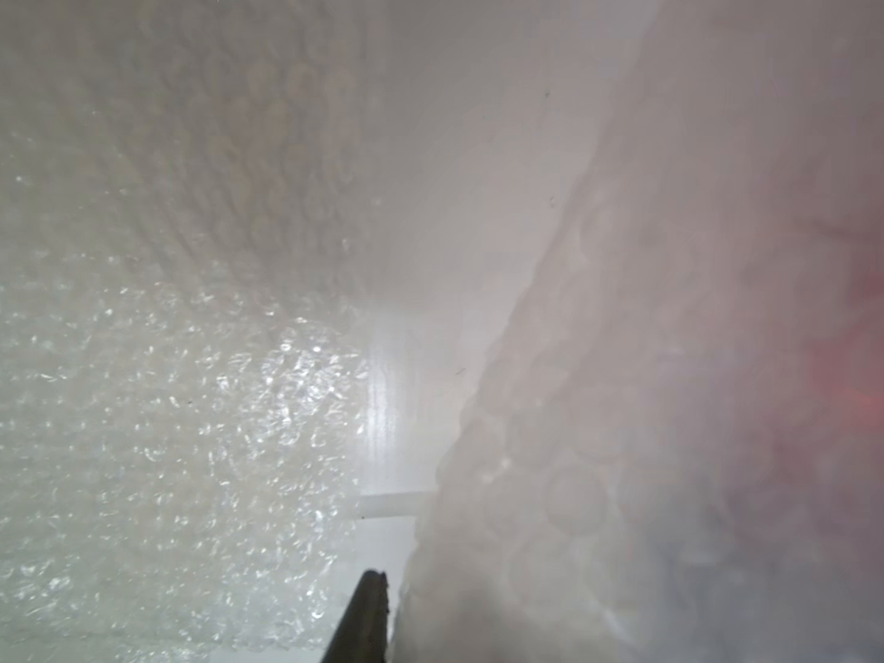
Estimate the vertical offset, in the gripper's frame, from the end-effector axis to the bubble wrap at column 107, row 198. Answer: up: 0.074 meters
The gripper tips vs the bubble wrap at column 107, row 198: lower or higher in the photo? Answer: lower
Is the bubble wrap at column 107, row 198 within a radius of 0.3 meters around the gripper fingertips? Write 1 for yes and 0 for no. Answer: 1
